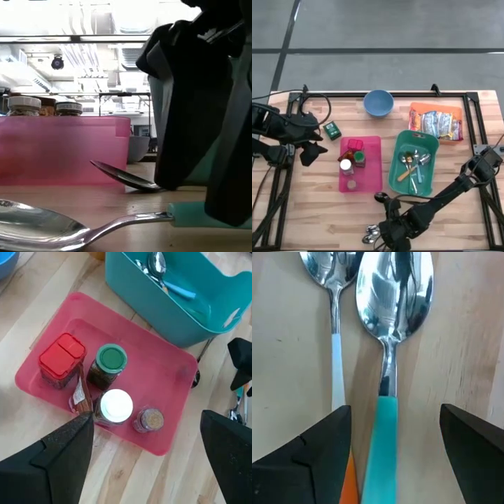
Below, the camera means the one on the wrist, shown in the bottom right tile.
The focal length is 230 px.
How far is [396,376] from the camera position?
0.390 feet

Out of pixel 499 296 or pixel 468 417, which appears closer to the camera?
pixel 468 417

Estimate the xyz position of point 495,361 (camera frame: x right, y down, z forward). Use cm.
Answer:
(6.4, -0.9, 12.7)

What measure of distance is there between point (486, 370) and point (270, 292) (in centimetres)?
12.1

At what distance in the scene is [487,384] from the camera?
0.13 meters

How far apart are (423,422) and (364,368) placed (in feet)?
0.14

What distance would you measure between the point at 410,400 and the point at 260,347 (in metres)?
0.08

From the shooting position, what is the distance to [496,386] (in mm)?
127

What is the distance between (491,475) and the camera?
68 millimetres

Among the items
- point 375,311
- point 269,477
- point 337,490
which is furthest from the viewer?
point 375,311

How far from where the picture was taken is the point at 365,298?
0.367 ft

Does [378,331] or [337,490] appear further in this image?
[378,331]

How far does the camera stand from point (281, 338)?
11.9 centimetres

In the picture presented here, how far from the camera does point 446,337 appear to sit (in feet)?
0.41

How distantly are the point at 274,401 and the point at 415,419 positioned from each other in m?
0.07

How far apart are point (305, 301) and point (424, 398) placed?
0.261ft

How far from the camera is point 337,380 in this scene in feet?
0.39

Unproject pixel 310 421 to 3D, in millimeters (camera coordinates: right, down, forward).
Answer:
(-34, 22, 119)

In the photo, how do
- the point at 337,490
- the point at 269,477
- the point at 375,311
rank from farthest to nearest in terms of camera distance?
the point at 375,311 > the point at 337,490 > the point at 269,477

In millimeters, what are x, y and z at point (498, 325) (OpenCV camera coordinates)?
(66, -29, 128)

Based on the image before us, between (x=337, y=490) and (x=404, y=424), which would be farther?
(x=404, y=424)

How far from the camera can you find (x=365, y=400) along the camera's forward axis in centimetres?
12.1

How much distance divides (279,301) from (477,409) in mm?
118
